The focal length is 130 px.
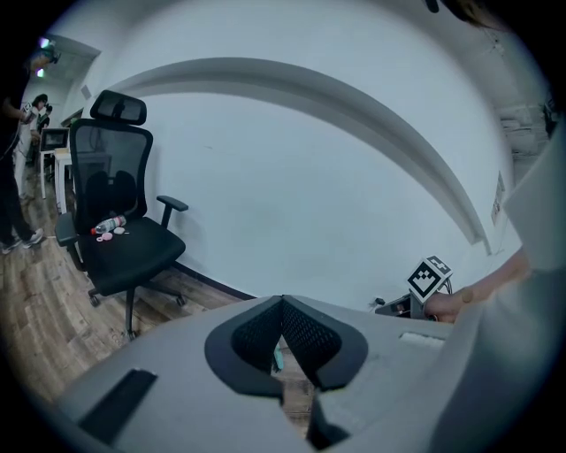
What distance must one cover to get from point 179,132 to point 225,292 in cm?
121.1

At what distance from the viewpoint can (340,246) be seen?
0.797 metres

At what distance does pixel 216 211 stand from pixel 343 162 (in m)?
0.794

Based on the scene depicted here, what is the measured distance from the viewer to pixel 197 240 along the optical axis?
2.810ft

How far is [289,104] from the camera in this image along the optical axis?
1.865 feet

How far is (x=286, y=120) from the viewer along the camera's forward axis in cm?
59.9

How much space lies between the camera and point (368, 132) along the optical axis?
0.581 meters

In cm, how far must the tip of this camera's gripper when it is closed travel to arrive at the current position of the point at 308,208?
66.0

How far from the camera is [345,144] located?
0.616 m

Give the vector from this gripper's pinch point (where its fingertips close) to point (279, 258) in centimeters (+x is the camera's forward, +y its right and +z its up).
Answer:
(74.1, -2.8, -15.4)

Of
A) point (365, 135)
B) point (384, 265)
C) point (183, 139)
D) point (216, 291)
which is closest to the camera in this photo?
point (365, 135)

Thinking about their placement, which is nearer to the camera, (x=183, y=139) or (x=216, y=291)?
(x=183, y=139)

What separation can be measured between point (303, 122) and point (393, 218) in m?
0.787

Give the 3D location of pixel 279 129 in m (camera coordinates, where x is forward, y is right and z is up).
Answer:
(0.616, -0.017, 0.514)

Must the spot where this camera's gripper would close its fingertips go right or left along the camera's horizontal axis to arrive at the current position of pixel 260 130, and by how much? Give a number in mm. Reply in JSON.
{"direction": "left", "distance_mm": 129}

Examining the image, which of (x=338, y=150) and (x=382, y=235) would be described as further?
(x=382, y=235)

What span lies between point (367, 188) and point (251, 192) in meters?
0.662

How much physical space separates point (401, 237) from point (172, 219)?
165.0cm

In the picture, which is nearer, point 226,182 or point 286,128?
point 286,128

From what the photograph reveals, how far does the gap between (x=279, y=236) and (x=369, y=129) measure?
32.30 inches

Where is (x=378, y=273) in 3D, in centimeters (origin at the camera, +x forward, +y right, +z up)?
(84.8, 71.7, -35.2)

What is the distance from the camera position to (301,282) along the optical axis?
0.902 metres

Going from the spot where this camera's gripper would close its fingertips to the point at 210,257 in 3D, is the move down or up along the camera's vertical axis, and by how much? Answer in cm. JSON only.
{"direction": "down", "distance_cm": 17.3}

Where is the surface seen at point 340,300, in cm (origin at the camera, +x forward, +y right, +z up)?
(94.1, 46.0, -58.7)

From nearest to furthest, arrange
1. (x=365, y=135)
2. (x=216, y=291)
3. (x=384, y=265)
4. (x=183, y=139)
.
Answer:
1. (x=365, y=135)
2. (x=183, y=139)
3. (x=384, y=265)
4. (x=216, y=291)

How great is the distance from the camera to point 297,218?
0.759 meters

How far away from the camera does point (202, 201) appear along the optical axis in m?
0.765
